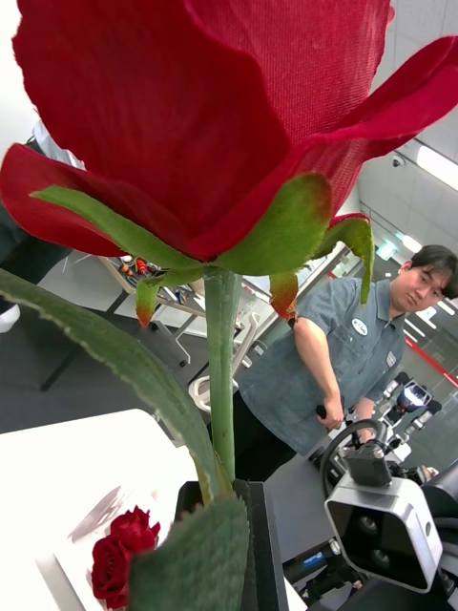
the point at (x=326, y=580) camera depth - 0.99 metres
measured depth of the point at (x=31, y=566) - 0.47 metres
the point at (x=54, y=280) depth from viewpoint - 2.45 metres
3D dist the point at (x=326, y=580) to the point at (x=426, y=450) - 4.08 metres
